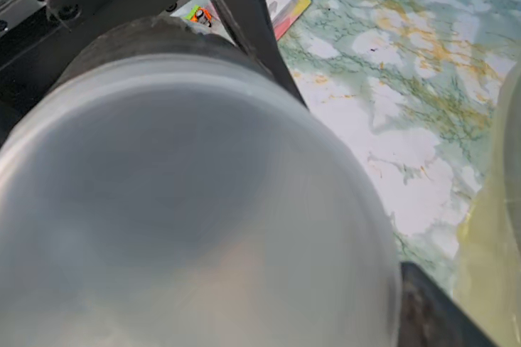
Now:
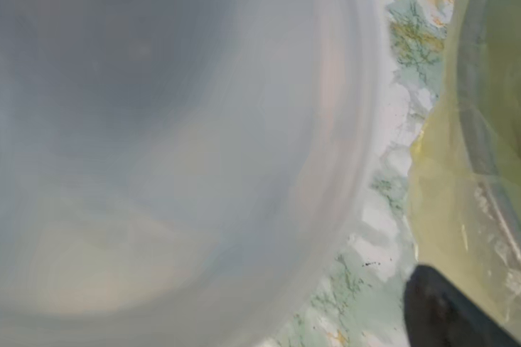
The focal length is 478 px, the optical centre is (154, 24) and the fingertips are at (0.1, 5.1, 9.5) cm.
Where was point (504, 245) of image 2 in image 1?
out of view
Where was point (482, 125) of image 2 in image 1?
out of view
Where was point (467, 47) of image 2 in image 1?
[513, 139]
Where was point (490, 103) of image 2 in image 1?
out of view
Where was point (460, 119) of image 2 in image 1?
[508, 209]
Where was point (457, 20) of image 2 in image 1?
[502, 110]
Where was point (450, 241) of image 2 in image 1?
[501, 332]
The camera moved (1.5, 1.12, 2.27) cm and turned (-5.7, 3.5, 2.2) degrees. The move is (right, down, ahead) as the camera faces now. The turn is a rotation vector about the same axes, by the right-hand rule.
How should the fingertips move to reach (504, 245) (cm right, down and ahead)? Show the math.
Match in image 1: out of view, so can't triangulate
Depth by eye ≈ 16.9 cm
Right of the camera ≈ 12.4 cm
Down from the camera ≈ 7.3 cm
Offset = (right, down, depth) - fingertips = (12.4, 7.3, 16.9) - (0.1, 5.1, 9.5) = (12.3, 2.2, 7.4) cm
Would the fingertips close on that exact spot? no
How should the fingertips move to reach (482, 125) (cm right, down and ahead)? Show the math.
Match in image 1: out of view, so can't triangulate
Depth by eye ≈ 19.3 cm
Right of the camera ≈ 13.2 cm
Down from the camera ≈ 3.8 cm
Offset = (right, down, depth) - fingertips = (13.2, 3.8, 19.3) - (0.1, 5.1, 9.5) = (13.1, -1.3, 9.8) cm
Would the fingertips close on that exact spot? no
